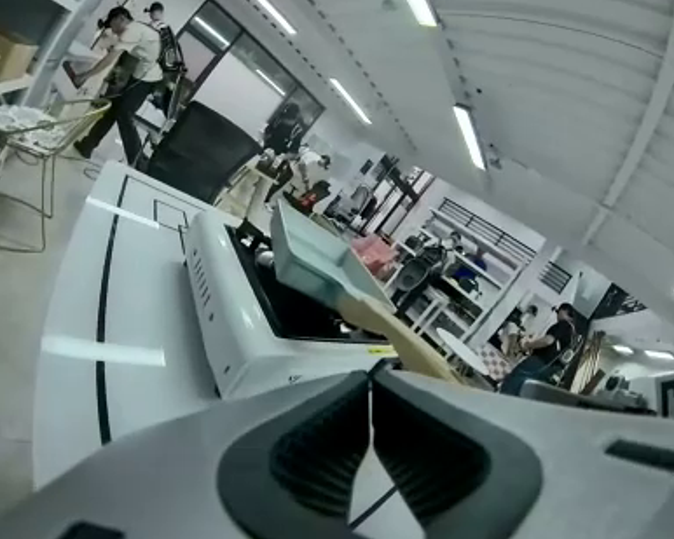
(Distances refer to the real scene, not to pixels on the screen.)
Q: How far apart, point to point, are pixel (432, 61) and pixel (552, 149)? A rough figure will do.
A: About 172 cm, straight-line.
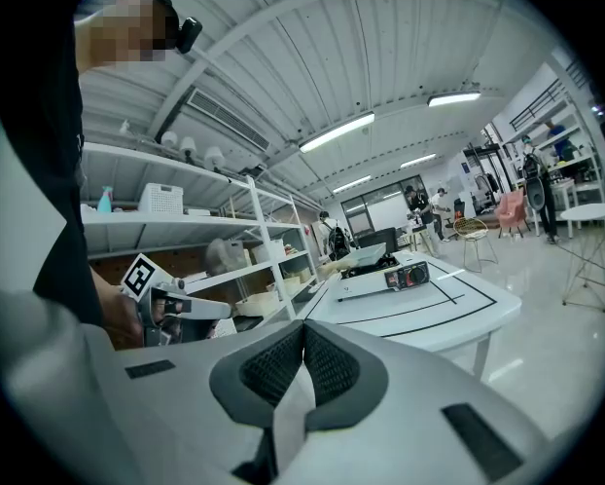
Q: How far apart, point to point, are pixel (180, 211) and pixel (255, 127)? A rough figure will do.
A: About 176 cm, straight-line.
